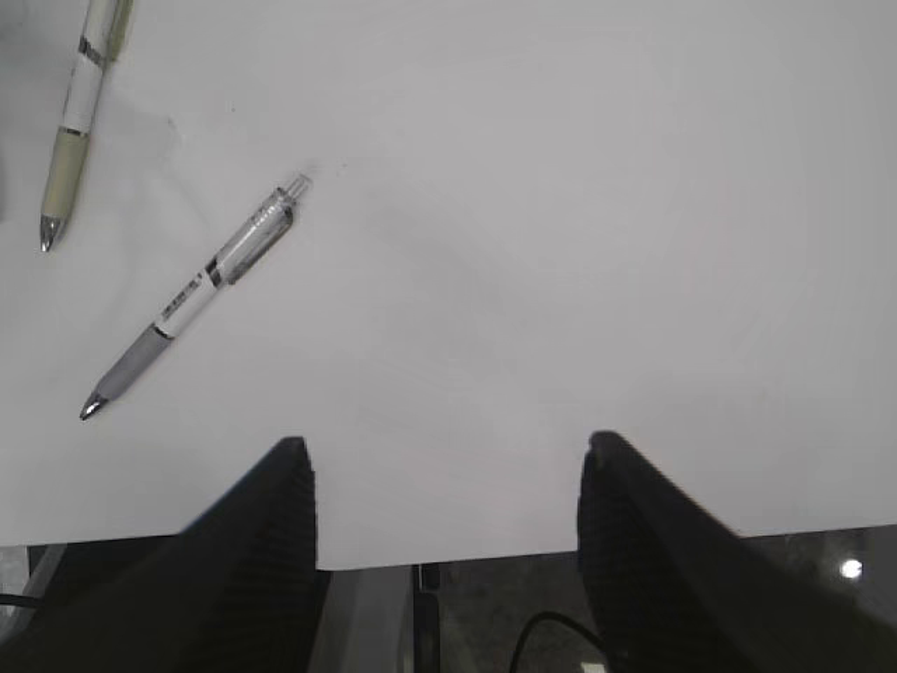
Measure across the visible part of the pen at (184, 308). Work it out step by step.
True span: about 15.0 cm
Edge pixels: (80, 416), (308, 181)
Apparent span = sqrt((308 - 80)^2 + (416 - 181)^2) = 327 px
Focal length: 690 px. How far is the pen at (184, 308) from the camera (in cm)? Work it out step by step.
Distance from the camera = focal length * true span / apparent span = 690 * 15.0 / 327 = 31.7 cm
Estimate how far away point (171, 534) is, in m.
0.332
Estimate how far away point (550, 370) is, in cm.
33.3
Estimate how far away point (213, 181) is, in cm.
31.8
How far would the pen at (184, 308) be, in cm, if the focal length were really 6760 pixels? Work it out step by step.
Distance from the camera = focal length * true span / apparent span = 6760 * 15.0 / 327 = 310.1 cm
